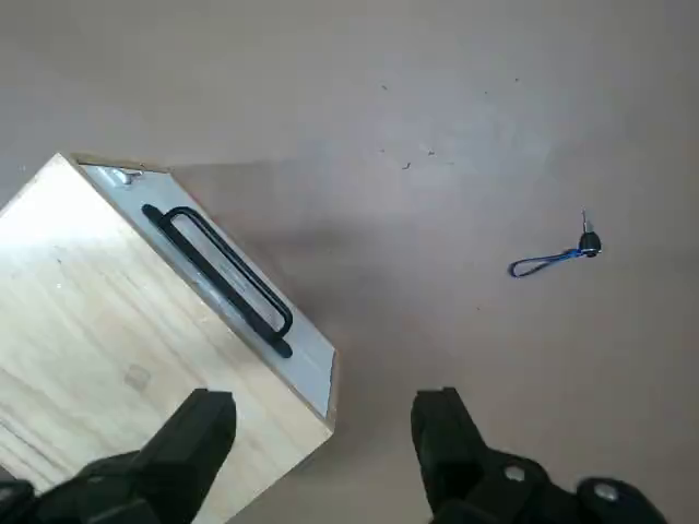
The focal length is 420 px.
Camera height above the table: 56.7 cm
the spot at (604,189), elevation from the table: 0.0 cm
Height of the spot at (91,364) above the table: 20.8 cm
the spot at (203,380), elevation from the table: 20.7 cm
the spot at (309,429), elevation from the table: 20.2 cm
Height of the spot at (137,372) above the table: 20.8 cm
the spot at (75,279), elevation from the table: 20.7 cm
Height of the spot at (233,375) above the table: 20.6 cm
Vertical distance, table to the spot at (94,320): 20.7 cm
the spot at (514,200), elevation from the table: 0.0 cm
